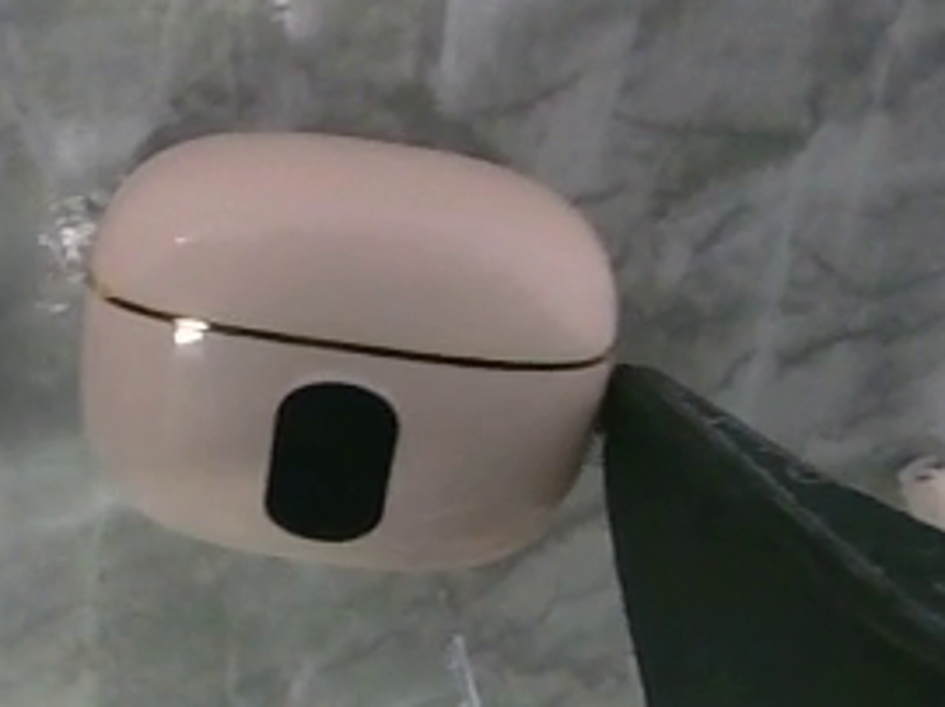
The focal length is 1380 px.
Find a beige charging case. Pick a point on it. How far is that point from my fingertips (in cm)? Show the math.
Where the fingertips would meet: at (241, 389), depth ≈ 14.9 cm
Beige charging case: at (344, 337), depth ≈ 12.9 cm
Ahead = object depth - fingertip depth = 12.9 - 14.9 = -2.0 cm
Right of the fingertips ≈ 1.0 cm
Down from the fingertips ≈ -0.7 cm
Distance = sqrt(ahead^2 + right^2 + down^2) = sqrt((-2.0)^2 + 1.0^2 + (-0.7)^2) = 2.3 cm
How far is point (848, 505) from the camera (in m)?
0.10
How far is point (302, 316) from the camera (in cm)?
12.9
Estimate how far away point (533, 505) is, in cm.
13.9
